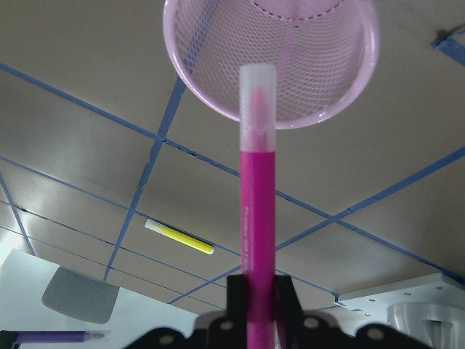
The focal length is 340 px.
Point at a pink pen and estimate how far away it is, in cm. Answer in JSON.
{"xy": [257, 76], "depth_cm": 13.5}
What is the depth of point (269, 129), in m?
0.138
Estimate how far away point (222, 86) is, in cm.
18.4
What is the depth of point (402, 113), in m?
0.268
